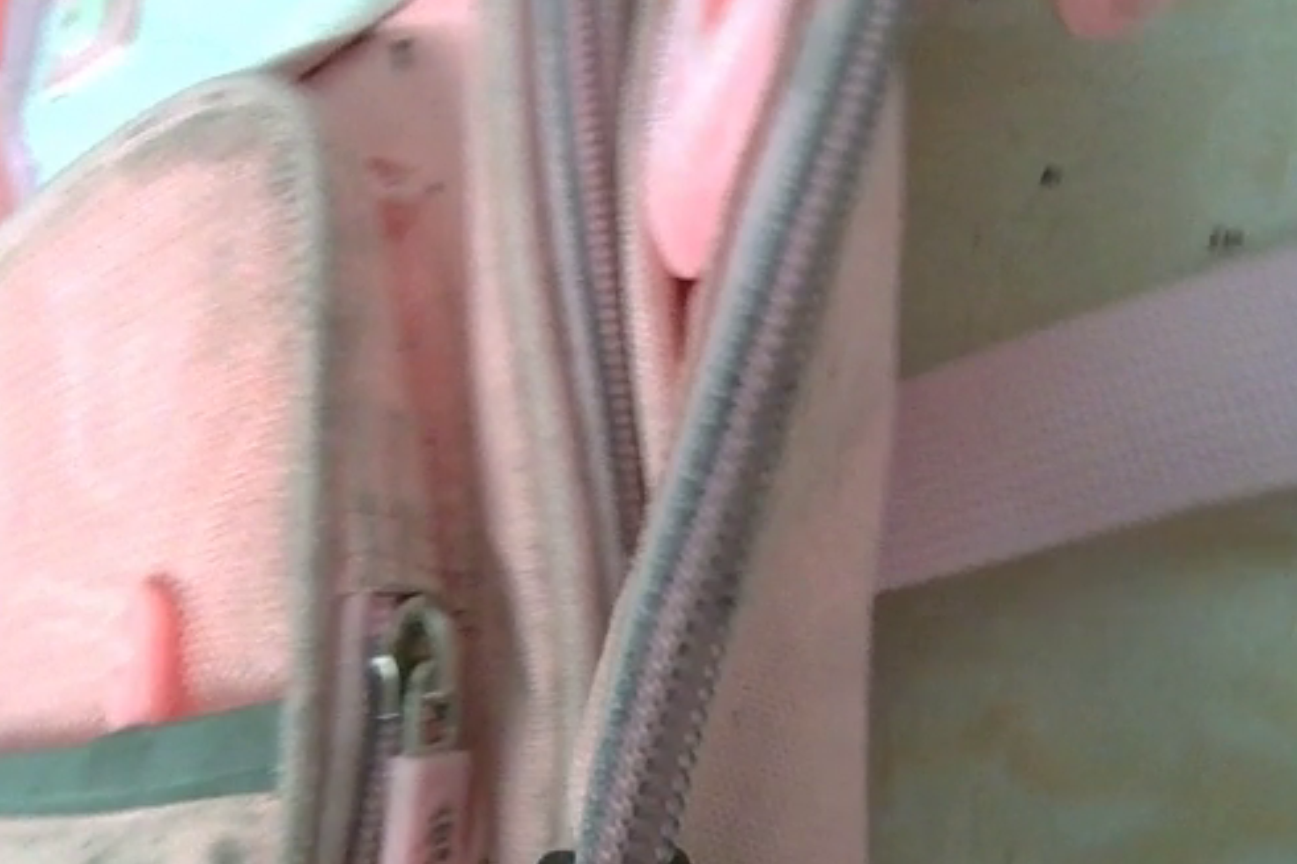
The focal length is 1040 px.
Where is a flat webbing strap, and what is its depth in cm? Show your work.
Pixel: (1145, 413)
Endpoints: (1145, 297), (1196, 505)
Size in pixels = sqrt((1196 - 1145)^2 + (505 - 297)^2) = 214 px
Physical size: about 2.4 cm
Depth = focal length * physical size / size in pixels = 1040 * 2.4 / 214 = 11.7 cm
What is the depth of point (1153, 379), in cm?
11.3
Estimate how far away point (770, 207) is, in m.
0.095
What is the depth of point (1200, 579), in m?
0.108
